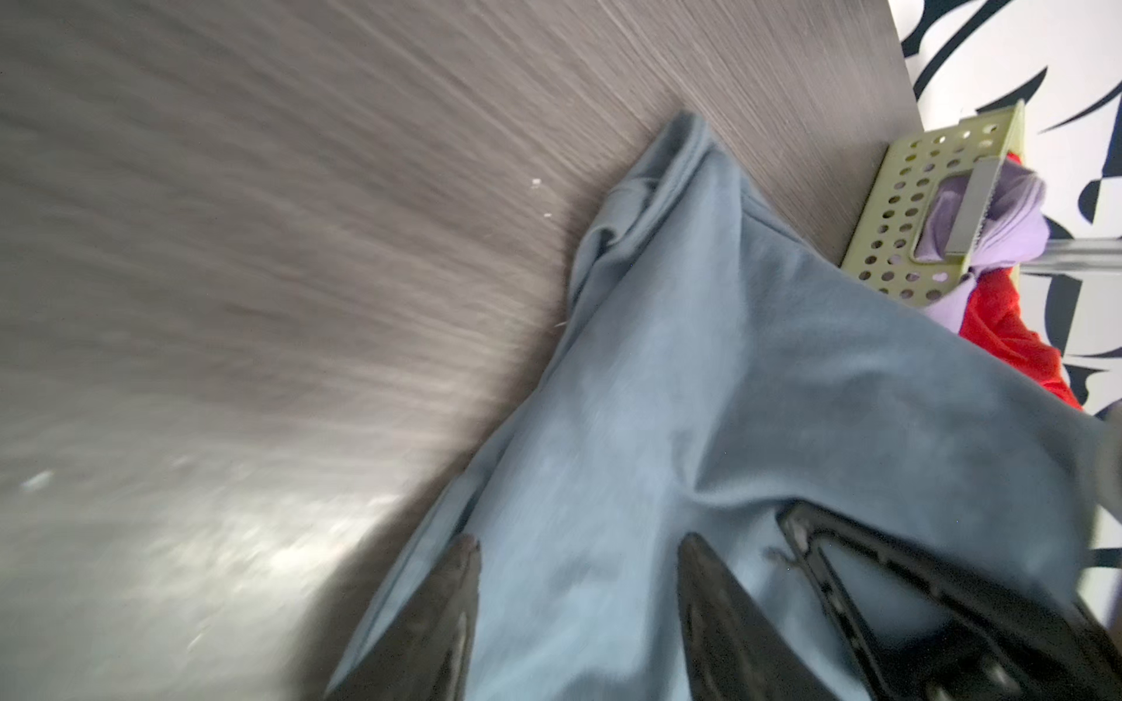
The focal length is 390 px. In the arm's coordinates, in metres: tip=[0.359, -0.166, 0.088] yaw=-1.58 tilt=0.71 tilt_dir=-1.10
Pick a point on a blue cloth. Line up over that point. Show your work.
Blue cloth: at (742, 385)
Spot straight below the gripper: (452, 451)
Offset right in the image ≈ 0.119 m
Offset up in the image ≈ 0.015 m
Image right, in the arm's axes = (cos(yaw), sin(yaw)) = (cos(-1.58), sin(-1.58)) = (-0.009, -1.000)
Image up, in the arm's axes = (-sin(yaw), cos(yaw)) = (1.000, -0.009)
Move = offset right × image right + offset up × image up = 0.119 × (-0.009, -1.000) + 0.015 × (1.000, -0.009) = (0.014, -0.119) m
Goal = tip + move = (0.359, -0.166) + (0.014, -0.119) = (0.373, -0.285) m
Distance to move = √(0.014² + (-0.119)²) = 0.120 m
Already lined up (within 0.02 m)? 0.120 ≥ 0.02, so no
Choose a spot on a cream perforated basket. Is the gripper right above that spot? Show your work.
Cream perforated basket: at (968, 149)
Spot straight below the gripper: (452, 451)
Offset right in the image ≈ 0.407 m
Offset up in the image ≈ 0.154 m
Image right, in the arm's axes = (cos(yaw), sin(yaw)) = (cos(-1.58), sin(-1.58)) = (-0.009, -1.000)
Image up, in the arm's axes = (-sin(yaw), cos(yaw)) = (1.000, -0.009)
Move = offset right × image right + offset up × image up = 0.407 × (-0.009, -1.000) + 0.154 × (1.000, -0.009) = (0.150, -0.408) m
Goal = tip + move = (0.359, -0.166) + (0.150, -0.408) = (0.509, -0.574) m
Distance to move = √(0.150² + (-0.408)²) = 0.435 m
Lined up (within 0.02 m)? 0.435 ≥ 0.02, so no
